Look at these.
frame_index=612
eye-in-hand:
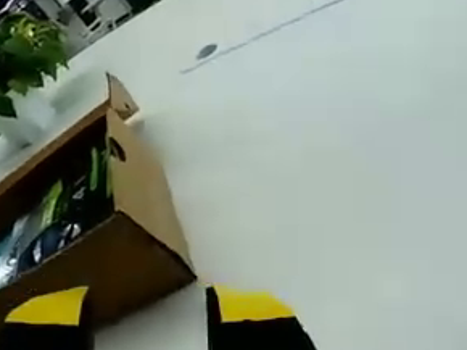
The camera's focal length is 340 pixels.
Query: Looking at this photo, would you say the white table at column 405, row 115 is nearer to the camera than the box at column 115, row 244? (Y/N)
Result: N.
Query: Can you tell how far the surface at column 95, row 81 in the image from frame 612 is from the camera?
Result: The surface at column 95, row 81 in the image from frame 612 sits about 716 millimeters away.
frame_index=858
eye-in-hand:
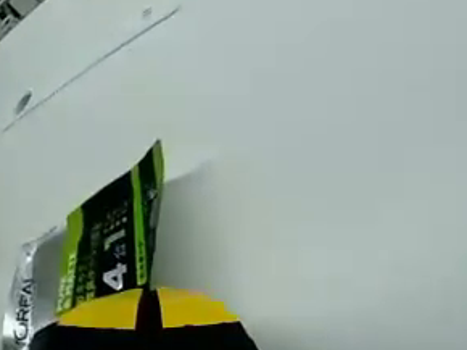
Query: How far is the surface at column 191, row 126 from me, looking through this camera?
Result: Somewhere near 218 millimeters.
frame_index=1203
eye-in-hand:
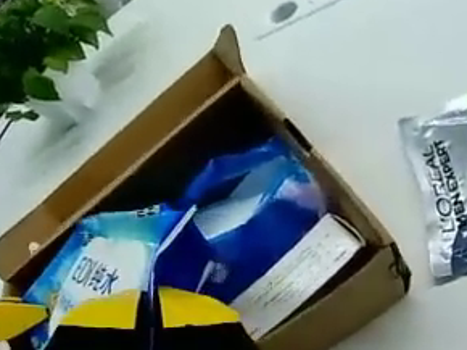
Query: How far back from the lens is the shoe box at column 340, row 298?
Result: Somewhere near 132 millimeters.
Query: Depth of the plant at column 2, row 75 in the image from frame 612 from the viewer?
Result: I'd estimate 542 millimeters.
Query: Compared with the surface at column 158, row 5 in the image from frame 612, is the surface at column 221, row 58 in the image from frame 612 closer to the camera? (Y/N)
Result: Y.
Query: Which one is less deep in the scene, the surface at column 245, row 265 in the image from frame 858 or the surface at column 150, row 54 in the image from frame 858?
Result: Going with the surface at column 245, row 265 in the image from frame 858.
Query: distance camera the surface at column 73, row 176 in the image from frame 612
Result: It's 301 millimeters away.
